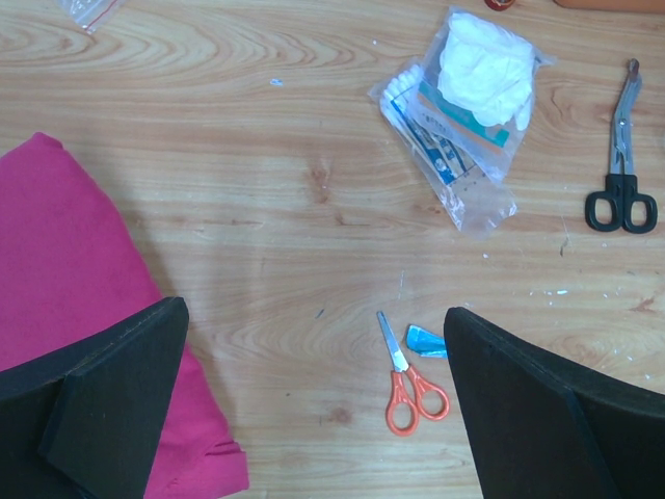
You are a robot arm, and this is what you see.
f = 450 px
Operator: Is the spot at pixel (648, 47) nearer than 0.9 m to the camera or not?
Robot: yes
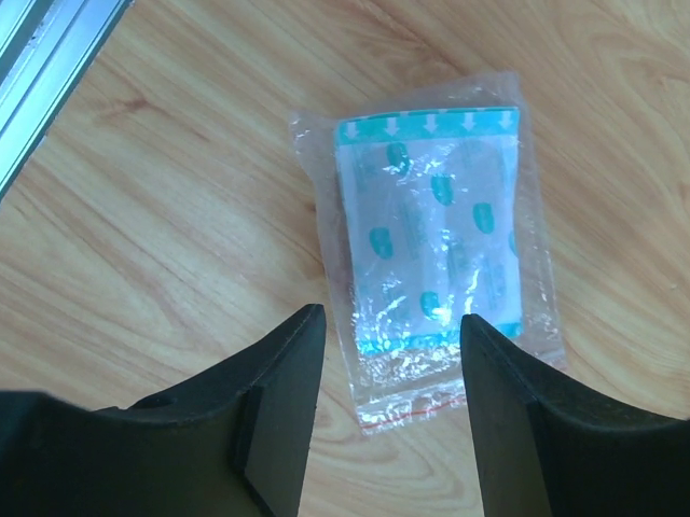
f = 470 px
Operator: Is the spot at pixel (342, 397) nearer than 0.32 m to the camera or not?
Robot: yes
